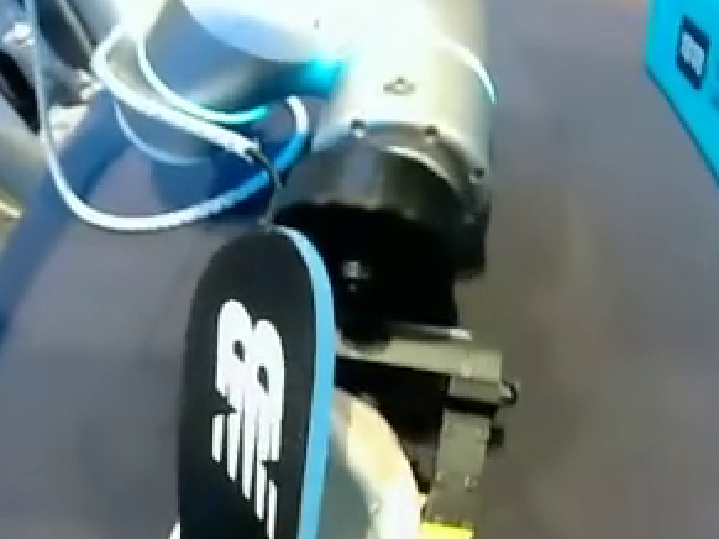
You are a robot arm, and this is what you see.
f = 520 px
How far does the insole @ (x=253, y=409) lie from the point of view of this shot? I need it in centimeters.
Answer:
12 centimetres.
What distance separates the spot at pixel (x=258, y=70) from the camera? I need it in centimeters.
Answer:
28 centimetres.
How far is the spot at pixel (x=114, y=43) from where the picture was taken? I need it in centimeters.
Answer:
31 centimetres.
